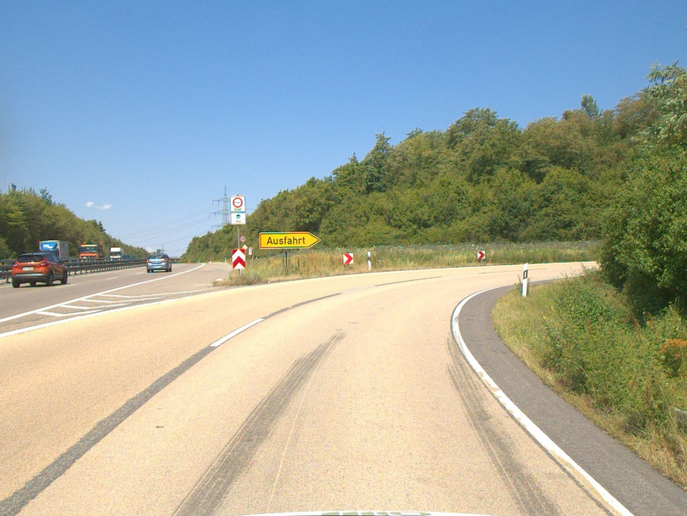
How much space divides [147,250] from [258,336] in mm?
44904

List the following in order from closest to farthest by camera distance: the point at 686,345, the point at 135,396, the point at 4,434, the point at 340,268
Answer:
the point at 4,434, the point at 135,396, the point at 686,345, the point at 340,268

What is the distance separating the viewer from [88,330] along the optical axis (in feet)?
40.0

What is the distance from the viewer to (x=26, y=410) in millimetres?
6261

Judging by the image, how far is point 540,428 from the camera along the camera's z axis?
6.04m

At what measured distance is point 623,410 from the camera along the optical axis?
6480mm

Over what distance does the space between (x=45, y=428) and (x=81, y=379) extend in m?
2.16

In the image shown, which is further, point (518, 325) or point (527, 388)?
point (518, 325)

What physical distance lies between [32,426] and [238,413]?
1.71 meters

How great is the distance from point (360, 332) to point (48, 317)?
6.78m

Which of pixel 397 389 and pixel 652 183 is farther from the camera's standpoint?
pixel 652 183

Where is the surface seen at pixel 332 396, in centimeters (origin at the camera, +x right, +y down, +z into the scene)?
(-12, 135, 715)

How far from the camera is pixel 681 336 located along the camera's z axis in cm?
940

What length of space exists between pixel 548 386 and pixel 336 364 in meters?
2.66

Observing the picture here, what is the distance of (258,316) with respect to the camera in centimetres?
1451

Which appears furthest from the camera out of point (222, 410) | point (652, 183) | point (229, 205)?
point (229, 205)

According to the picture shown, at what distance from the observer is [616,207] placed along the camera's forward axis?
63.3ft

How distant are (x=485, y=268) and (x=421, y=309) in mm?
22550

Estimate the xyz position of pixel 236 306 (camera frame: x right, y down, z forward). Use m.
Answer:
(-2.54, 1.10, 16.48)

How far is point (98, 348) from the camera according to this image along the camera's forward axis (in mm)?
10075

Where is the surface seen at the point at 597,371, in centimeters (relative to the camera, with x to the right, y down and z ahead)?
(271, 115, 742)

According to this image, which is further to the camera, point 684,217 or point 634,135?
point 634,135

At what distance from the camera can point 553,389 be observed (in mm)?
7901
